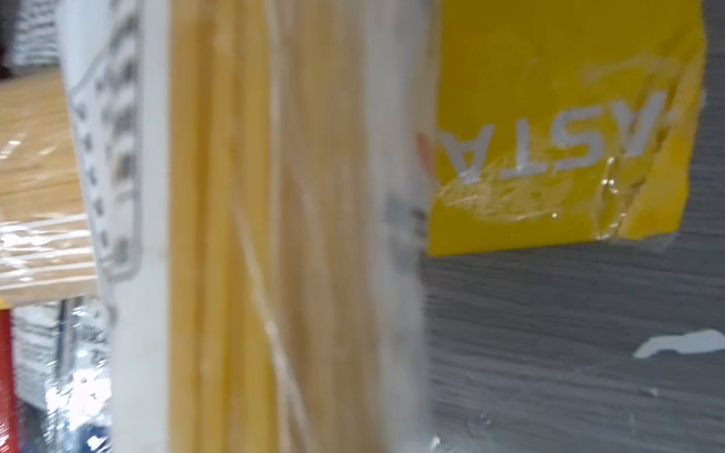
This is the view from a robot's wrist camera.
How far does the surface at (89, 269) lie from the point of view of this shot, in millimetres? A rough figure will do.
Answer: 156
How far does the surface at (488, 202) lie from the point of view of this shot, in millimetres? A rough figure will do.
Answer: 155
How far does the surface at (500, 233) lie from the point of view of this shot, in millimetres? A rough figure will do.
Answer: 160
How far does the surface at (95, 350) lie from the point of view of this shot, in millimetres? A rough figure will do.
Answer: 177
How far does the surface at (698, 312) lie from the point of view of this shot, in millimetres? A rough figure will do.
Answer: 173
How far does the surface at (661, 267) lie from the point of view of this shot, in millimetres? A rough figure will do.
Answer: 174
Is the surface at (679, 287) more distant from the camera than 80 millimetres? (yes/no)
Answer: Yes
What distance is there between the surface at (661, 267) and the surface at (95, 350), in millimetres? A rough figure will do.
Answer: 211
